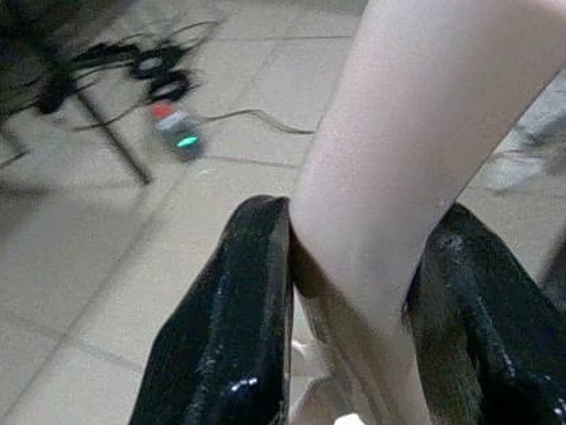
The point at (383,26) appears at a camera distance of 65 millimeters.
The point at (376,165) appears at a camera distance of 71 millimeters.
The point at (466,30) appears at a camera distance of 61 millimeters.
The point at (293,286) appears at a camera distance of 85 millimeters.
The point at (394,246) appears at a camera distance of 76 millimeters.
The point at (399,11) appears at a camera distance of 64 millimeters.
